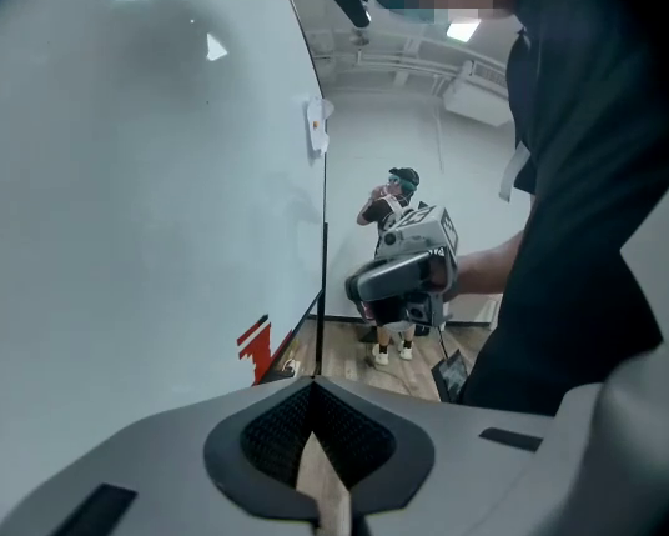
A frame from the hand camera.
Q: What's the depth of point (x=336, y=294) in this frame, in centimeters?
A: 231 cm
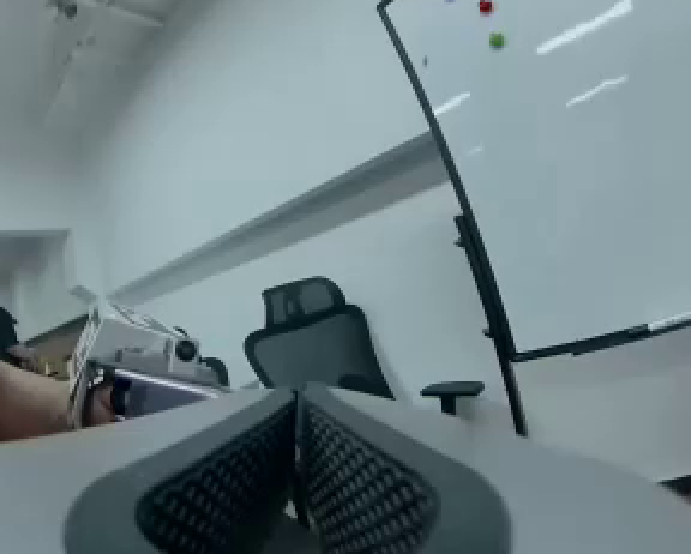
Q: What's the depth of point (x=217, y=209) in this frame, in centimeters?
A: 178 cm
